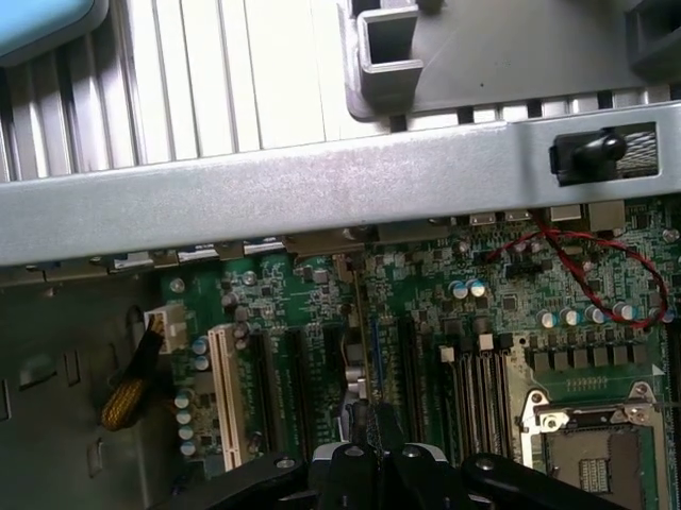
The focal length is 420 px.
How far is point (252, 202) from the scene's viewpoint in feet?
0.267

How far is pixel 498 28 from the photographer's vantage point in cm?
23.5

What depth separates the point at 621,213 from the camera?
0.195 m

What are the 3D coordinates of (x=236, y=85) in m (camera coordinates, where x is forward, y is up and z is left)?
(0.242, 0.101, 0.060)

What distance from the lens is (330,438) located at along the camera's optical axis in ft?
0.783

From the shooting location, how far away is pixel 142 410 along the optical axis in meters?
0.210

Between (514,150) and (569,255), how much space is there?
0.569 ft

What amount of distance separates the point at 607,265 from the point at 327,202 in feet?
0.679

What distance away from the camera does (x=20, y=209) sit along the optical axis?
0.084m

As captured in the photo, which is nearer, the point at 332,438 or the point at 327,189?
the point at 327,189

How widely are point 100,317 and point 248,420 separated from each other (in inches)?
3.92

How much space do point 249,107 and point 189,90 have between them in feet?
0.121

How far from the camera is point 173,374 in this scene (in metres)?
0.242

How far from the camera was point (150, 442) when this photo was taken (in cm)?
22.5

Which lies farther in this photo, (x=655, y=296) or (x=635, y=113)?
(x=655, y=296)

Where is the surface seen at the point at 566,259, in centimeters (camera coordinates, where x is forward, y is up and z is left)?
(11.8, 0.0, -6.4)

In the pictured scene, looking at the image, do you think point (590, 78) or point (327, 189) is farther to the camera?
point (590, 78)

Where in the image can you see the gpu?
[364, 339]
